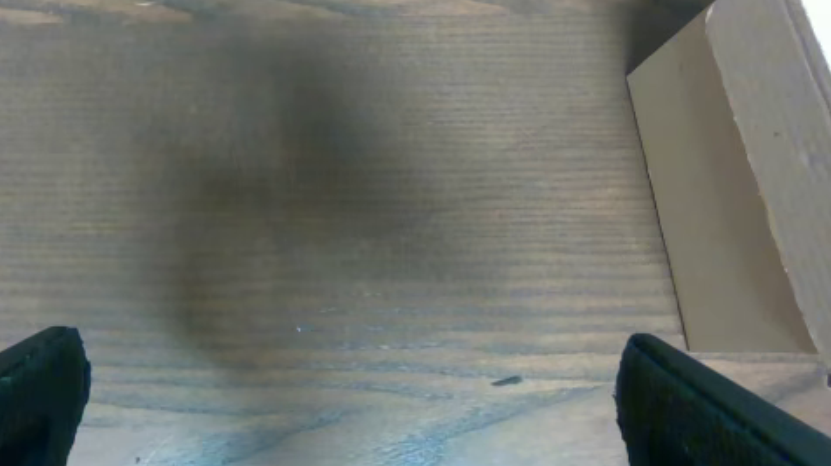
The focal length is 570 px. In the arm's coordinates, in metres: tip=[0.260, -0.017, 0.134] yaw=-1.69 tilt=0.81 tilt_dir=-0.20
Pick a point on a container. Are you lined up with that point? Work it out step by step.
Container: pixel (762, 178)
Where the gripper would land if lowered straight down: (313, 366)
Error right in the picture ≈ 0.157 m
Error up in the picture ≈ 0.063 m
Picture right, in the arm's axes = (cos(yaw), sin(yaw)) = (cos(-1.69), sin(-1.69)) = (-0.119, -0.993)
Picture up, in the arm's axes = (-sin(yaw), cos(yaw)) = (0.993, -0.119)
Move = error right × picture right + error up × picture up = 0.157 × (-0.119, -0.993) + 0.063 × (0.993, -0.119) = (0.044, -0.163) m
Goal = tip + move = (0.260, -0.017) + (0.044, -0.163) = (0.304, -0.180) m
Length of the move = √(0.044² + (-0.163)²) = 0.169 m
Lined up (within 0.02 m)? 0.169 ≥ 0.02, so no
